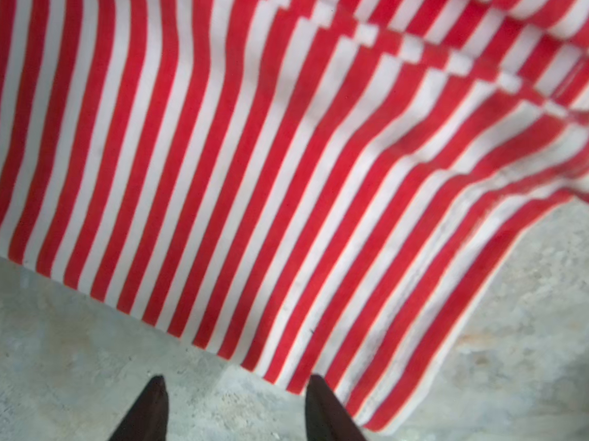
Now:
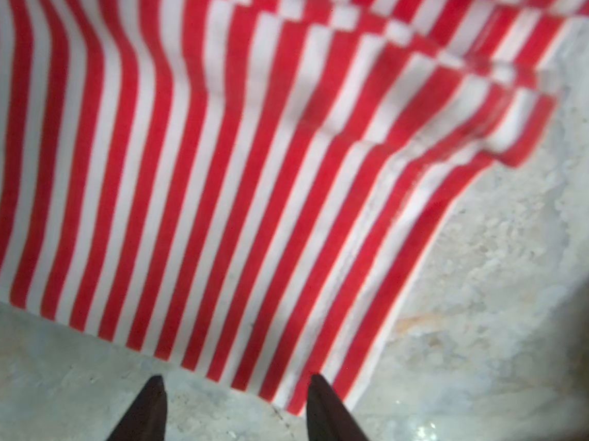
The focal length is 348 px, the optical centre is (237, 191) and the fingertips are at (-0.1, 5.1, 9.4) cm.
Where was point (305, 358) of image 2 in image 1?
[364, 367]
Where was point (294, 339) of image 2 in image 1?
[354, 348]
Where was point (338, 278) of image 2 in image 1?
[403, 294]
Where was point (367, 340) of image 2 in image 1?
[427, 354]
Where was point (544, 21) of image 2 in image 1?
out of view
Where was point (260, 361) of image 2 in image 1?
[317, 367]
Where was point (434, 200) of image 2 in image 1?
[504, 228]
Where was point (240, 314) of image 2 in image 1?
[301, 320]
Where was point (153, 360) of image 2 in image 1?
[210, 356]
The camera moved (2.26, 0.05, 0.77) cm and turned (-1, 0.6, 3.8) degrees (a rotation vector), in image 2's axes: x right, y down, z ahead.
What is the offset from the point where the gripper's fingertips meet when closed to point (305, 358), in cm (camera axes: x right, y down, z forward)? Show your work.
Same point in image 1: (364, 367)
Lens distortion: small
Corrected for the turn = (364, 367) rotated by (1, -0.6, -3.8) degrees = (370, 350)
Shift in x = 370 - 305 = 65 px
Pixels from centre = 370 - 237 = 133 px
Depth = (focal length * move right - pixels from centre * move ahead) / shift = (348 * 2.26 - 133 * 0.77) / 65 = (786.48 - 102.41) / 65 = 684.07 / 65 = 10.5 cm
Right of the camera ≈ 2.1 cm
Down from the camera ≈ 4.7 cm
From the fingertips = (right, down, depth) - fingertips = (2.1, 4.7, 10.5) - (-0.1, 5.1, 9.4) = (2.2, -0.4, 1.1) cm
Is that point where the fingertips would close? maybe
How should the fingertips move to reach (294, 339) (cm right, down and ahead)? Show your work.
Same point in image 1: (354, 348)
Lens distortion: small
Corrected for the turn = (354, 348) rotated by (1, -0.6, -3.8) degrees = (359, 332)
Shift in x = 359 - 294 = 65 px
Pixels from centre = 359 - 237 = 122 px
Depth = (focal length * move right - pixels from centre * move ahead) / shift = (348 * 2.26 - 122 * 0.77) / 65 = (786.48 - 93.94) / 65 = 692.54 / 65 = 10.7 cm
Right of the camera ≈ 1.7 cm
Down from the camera ≈ 4.2 cm
From the fingertips = (right, down, depth) - fingertips = (1.7, 4.2, 10.7) - (-0.1, 5.1, 9.4) = (1.8, -0.9, 1.3) cm
Is that point where the fingertips would close? maybe
